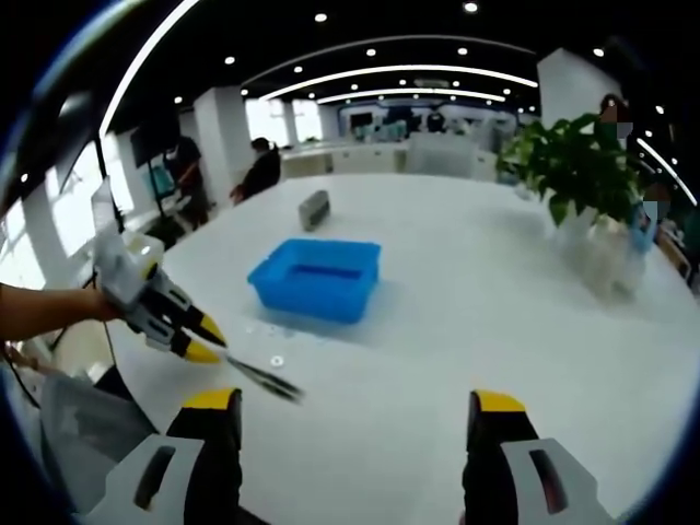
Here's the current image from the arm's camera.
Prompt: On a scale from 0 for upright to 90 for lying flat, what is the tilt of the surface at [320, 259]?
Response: roughly 11°

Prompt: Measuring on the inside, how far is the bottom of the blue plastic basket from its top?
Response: roughly 5.1 centimeters

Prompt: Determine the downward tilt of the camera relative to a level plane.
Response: roughly 33°

